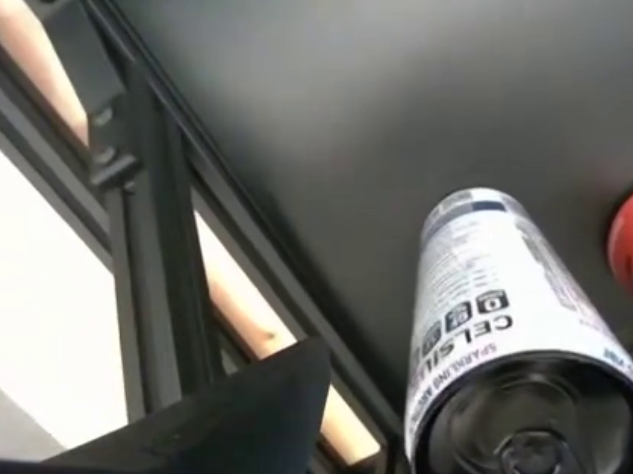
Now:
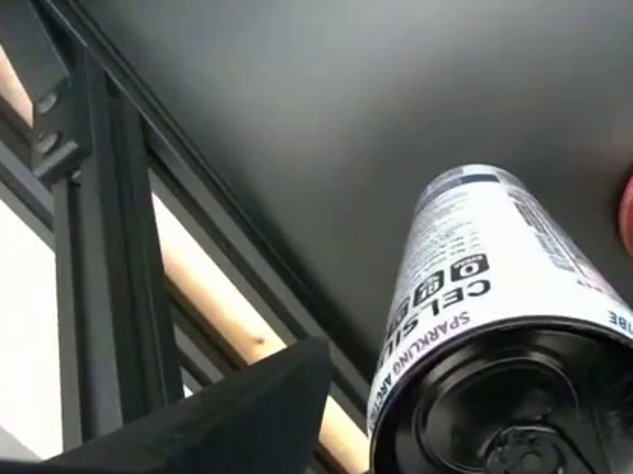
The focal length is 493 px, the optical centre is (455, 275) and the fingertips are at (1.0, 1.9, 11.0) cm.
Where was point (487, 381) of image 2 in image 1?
[504, 397]
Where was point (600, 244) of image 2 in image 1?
[588, 264]
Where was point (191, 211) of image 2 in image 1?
[218, 214]
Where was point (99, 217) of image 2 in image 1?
[154, 227]
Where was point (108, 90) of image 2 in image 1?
[153, 104]
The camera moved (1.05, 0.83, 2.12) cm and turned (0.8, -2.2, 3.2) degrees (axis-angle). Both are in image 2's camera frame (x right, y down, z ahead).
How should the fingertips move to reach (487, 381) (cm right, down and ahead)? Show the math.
Same point in image 1: (504, 397)
Lens distortion: small
Without the rotation = (504, 397) rotated by (-0.8, 2.2, -3.2) degrees = (530, 401)
Disparity in x = 530 - 487 = 43 px
Pixels from centre = 530 - 455 = 75 px
Depth = (focal length * move right - pixels from centre * move ahead) / disparity = (493 * 1.05 - 75 * 2.12) / 43 = (517.65 - 159) / 43 = 358.65 / 43 = 8.3 cm
Right of the camera = (x - centre x) * depth / focal length = (487 - 455) * 8.3 / 493 = 0.5 cm
Down from the camera = (y - centre y) * depth / focal length = (381 - 275) * 8.3 / 493 = 1.8 cm
Offset = (right, down, depth) - fingertips = (0.5, 1.8, 8.3) - (1.0, 1.9, 11.0) = (-0.5, -0.1, -2.7) cm
Between the fingers? yes
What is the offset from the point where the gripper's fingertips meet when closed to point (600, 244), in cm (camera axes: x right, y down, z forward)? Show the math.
Same point in image 1: (588, 264)
Lens distortion: small
Without the rotation = (588, 264) rotated by (-0.8, 2.2, -3.2) degrees = (608, 263)
Disparity in y = 263 - 244 = 19 px
Pixels from centre = 263 - 275 = -12 px
Depth = (focal length * move down - pixels from centre * move ahead) / disparity = (493 * 0.83 - (-12) * 2.12) / 19 = (409.19 - (-25.44)) / 19 = 434.63 / 19 = 22.9 cm
Right of the camera = (x - centre x) * depth / focal length = (600 - 455) * 22.9 / 493 = 6.7 cm
Down from the camera = (y - centre y) * depth / focal length = (244 - 275) * 22.9 / 493 = -1.4 cm
Offset = (right, down, depth) - fingertips = (6.7, -1.4, 22.9) - (1.0, 1.9, 11.0) = (5.7, -3.3, 11.9) cm
Between the fingers? no
